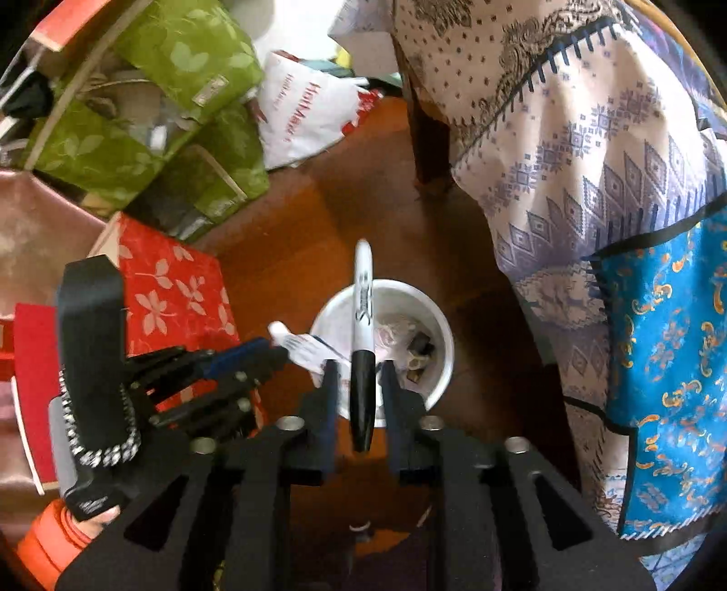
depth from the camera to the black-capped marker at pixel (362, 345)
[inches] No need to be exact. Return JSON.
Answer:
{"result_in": 5}
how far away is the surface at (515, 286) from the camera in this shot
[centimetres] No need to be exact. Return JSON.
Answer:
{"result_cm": 20}
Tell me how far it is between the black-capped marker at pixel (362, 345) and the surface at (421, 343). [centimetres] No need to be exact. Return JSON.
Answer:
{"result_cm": 38}
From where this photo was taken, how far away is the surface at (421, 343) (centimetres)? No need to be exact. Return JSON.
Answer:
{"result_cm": 49}
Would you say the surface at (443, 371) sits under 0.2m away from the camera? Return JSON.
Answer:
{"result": false}
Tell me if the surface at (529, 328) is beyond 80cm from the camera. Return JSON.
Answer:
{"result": false}
